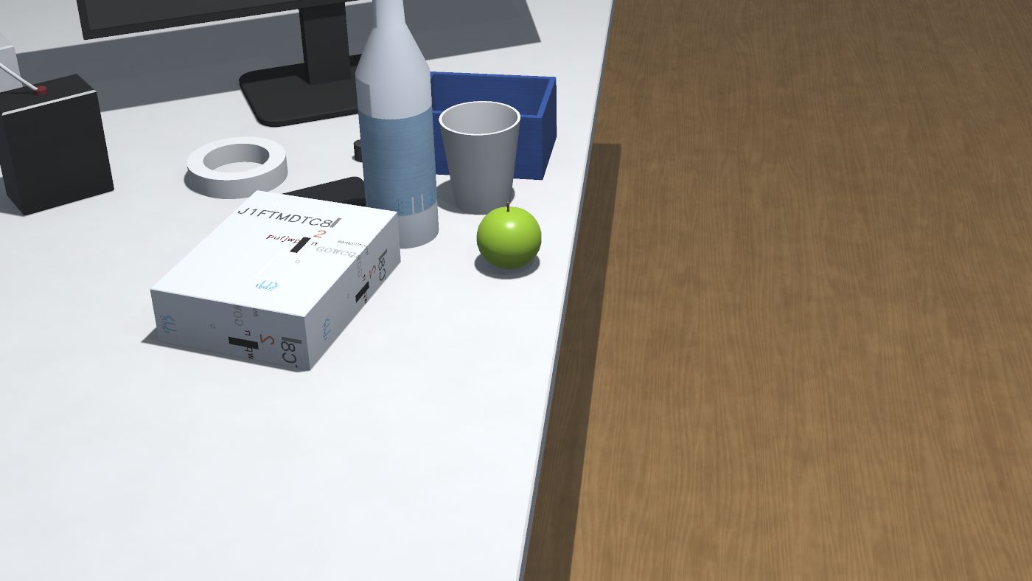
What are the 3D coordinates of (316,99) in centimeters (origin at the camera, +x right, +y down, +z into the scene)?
(-25.3, -24.2, 189.8)

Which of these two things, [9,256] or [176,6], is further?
[176,6]

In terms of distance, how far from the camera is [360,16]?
2174 mm

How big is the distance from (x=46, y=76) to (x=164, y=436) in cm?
87.5

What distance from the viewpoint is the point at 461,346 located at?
142.2 centimetres

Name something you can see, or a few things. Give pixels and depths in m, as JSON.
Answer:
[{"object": "monitor", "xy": [262, 88], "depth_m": 1.932}, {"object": "cup", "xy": [480, 154], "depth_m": 1.596}]

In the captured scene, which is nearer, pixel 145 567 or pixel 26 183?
pixel 145 567

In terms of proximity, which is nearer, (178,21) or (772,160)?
(178,21)

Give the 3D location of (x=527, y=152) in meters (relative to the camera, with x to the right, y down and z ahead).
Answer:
(0.013, -0.157, 1.699)

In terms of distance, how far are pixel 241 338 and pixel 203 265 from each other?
0.094 metres

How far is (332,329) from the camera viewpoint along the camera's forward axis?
142.3 cm

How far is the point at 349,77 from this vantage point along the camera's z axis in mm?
1951

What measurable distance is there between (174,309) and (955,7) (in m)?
3.718

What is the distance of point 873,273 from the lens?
10.666 ft

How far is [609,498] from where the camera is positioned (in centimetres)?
261.8

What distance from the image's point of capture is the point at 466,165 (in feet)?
5.276

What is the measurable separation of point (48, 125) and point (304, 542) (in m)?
0.683

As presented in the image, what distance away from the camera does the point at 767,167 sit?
3703mm
